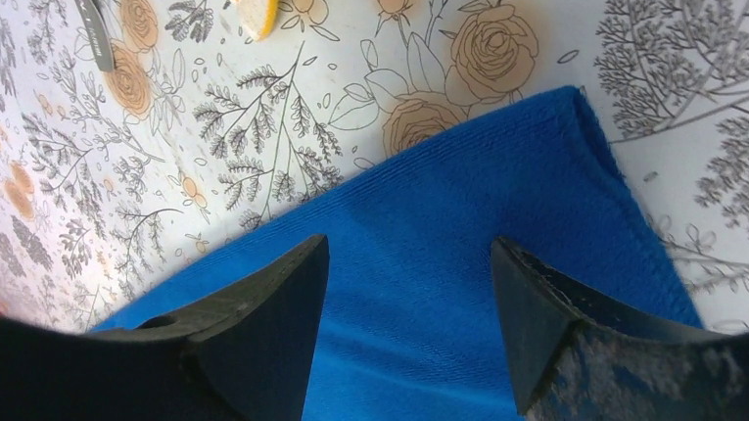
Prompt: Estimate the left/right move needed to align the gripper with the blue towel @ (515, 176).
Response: 3.5 centimetres right

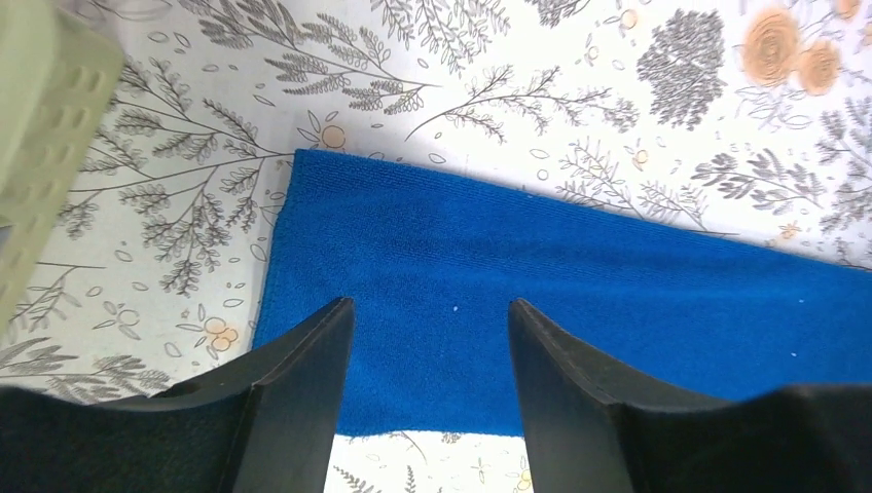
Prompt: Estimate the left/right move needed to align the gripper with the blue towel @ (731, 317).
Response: 19.6 centimetres right

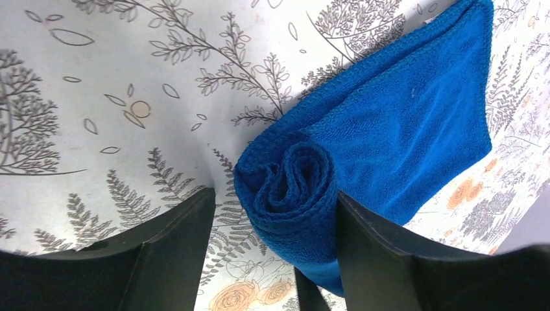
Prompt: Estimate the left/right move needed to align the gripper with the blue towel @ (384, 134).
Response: 7.4 centimetres right

